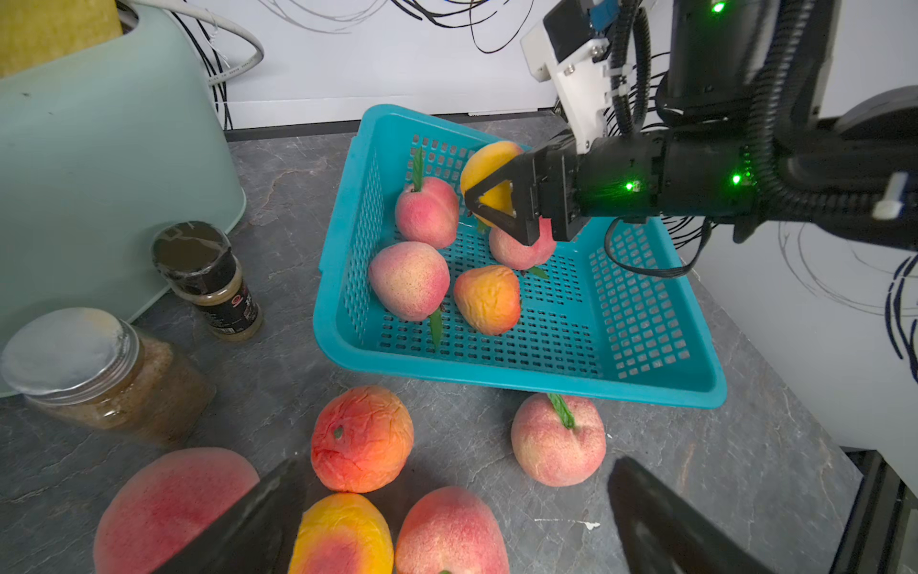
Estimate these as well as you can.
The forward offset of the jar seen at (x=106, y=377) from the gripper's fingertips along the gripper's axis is 2.3 inches.
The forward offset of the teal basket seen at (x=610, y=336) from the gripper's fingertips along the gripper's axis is 10.4 inches.
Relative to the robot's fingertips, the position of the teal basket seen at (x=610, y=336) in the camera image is higher.
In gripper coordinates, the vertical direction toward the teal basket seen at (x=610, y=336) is down.
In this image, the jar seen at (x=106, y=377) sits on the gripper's left.
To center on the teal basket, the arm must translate right.
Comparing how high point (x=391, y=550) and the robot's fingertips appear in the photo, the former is lower.
